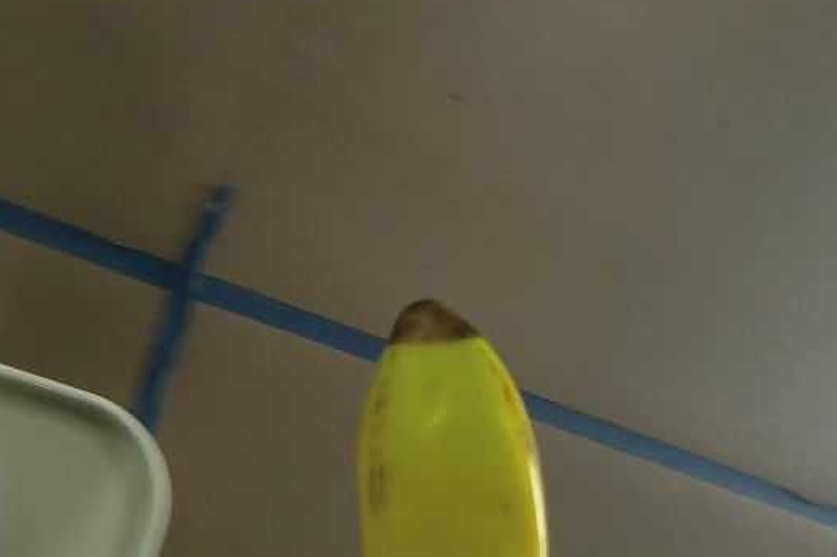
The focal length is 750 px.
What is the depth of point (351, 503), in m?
0.293
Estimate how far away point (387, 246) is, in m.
0.303
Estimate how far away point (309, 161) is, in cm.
29.2
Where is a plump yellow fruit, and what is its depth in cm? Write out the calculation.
Position in the image: (447, 461)
Edge pixels: (359, 481), (538, 469)
Apparent size = √((538 - 359)² + (481 - 469)²) = 179 px
Physical size ≈ 3.0 cm
Distance = focal length × physical size / apparent size = 750 × 3.0 / 179 = 12.6 cm
